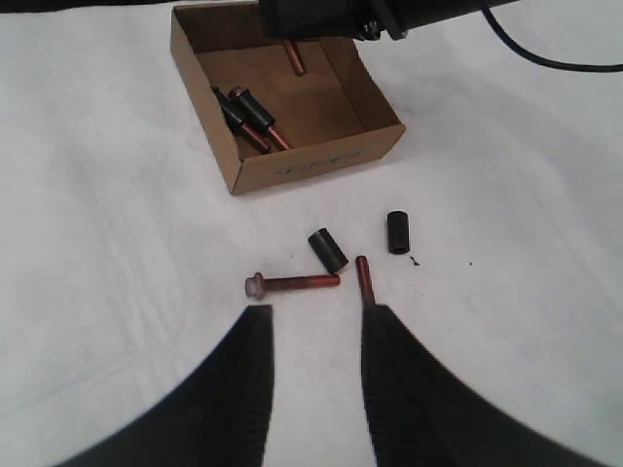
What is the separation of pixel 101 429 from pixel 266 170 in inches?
7.76

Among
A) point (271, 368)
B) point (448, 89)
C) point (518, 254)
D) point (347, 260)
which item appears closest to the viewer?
point (271, 368)

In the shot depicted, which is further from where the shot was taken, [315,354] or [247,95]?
[247,95]

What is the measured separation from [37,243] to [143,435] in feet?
0.99

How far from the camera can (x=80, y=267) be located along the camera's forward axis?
1.059 ft

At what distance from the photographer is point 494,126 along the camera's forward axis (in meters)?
0.51

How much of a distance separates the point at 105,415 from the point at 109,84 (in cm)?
24.8

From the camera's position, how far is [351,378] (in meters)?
0.35

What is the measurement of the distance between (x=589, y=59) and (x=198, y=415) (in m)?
0.69

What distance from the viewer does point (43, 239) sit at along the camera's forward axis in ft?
1.06

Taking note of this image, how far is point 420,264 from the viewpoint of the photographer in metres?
0.41

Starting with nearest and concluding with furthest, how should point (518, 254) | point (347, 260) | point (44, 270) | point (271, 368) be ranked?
point (271, 368) < point (44, 270) < point (347, 260) < point (518, 254)

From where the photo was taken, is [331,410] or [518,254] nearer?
[331,410]

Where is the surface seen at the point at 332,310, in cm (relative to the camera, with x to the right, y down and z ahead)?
(1.5, 7.5, 36.5)

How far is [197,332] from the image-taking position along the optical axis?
0.33 m

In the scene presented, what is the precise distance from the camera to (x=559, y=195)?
0.49 m

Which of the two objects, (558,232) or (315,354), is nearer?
(315,354)

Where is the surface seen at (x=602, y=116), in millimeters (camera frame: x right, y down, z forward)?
(341, -114, 572)

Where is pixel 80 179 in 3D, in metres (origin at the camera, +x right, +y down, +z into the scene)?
(-0.166, -0.024, 0.348)

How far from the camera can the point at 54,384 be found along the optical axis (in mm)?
292

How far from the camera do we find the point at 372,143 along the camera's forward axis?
15.74 inches

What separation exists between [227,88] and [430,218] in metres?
0.21

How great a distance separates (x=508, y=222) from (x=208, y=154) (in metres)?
0.28
